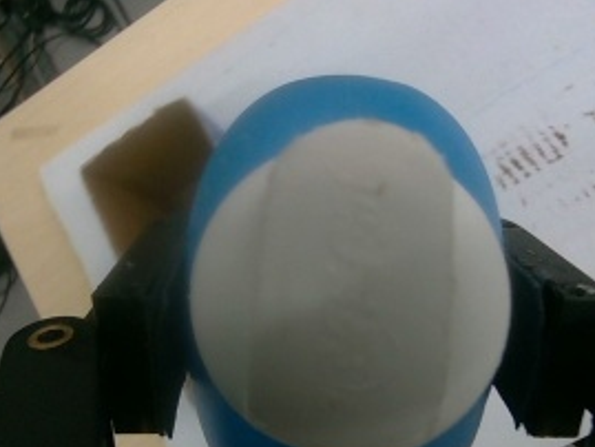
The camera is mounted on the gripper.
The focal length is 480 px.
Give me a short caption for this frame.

Gripper holding a blue and white object above a table

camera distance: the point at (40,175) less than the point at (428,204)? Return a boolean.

False

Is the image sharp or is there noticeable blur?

It's soft and a bit blurry overall, with muted lighting.

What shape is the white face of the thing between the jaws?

Roughly round, with straight ridges across it

